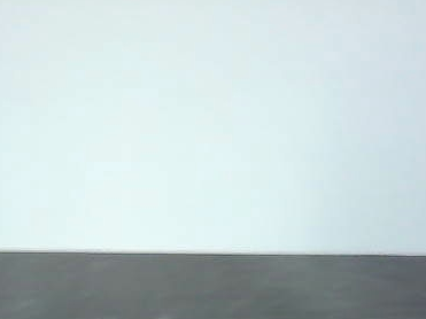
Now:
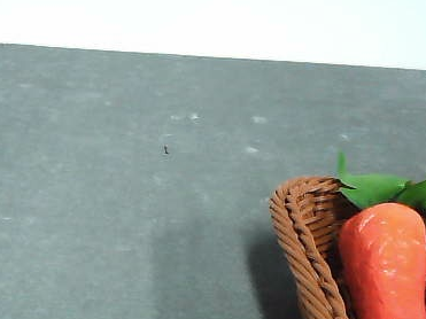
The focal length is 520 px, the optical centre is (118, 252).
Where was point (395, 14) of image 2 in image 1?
[263, 218]
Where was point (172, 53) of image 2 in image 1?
[92, 251]
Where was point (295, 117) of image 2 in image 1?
[191, 315]
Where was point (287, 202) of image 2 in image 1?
out of view
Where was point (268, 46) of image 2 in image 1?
[168, 244]
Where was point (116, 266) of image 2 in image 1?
out of view
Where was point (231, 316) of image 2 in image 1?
out of view
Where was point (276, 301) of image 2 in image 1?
out of view
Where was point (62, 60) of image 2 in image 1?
out of view
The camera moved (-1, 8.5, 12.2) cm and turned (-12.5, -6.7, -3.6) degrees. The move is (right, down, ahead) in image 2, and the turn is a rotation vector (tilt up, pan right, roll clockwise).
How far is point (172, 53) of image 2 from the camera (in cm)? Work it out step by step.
Match in image 1: (92, 251)
Lens distortion: small
Corrected for the turn = (92, 251) rotated by (12.5, 6.7, 3.6) degrees = (157, 136)
Parallax in y = 136 - 53 = 83 px
Pixels from centre = 136 - 252 = -116 px
Depth = (focal length * move down - pixels from centre * move ahead) / parallax = (520 * 8.5 - (-116) * 12.2) / 83 = (4420 - (-1415.2)) / 83 = 5835.2 / 83 = 70.3 cm
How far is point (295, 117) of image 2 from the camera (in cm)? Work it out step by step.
Match in image 1: (191, 315)
Lens distortion: small
Corrected for the turn = (191, 315) rotated by (12.5, 6.7, 3.6) degrees = (254, 208)
Parallax in y = 208 - 117 = 91 px
Pixels from centre = 208 - 252 = -44 px
Depth = (focal length * move down - pixels from centre * move ahead) / parallax = (520 * 8.5 - (-44) * 12.2) / 91 = (4420 - (-536.8)) / 91 = 4956.8 / 91 = 54.5 cm
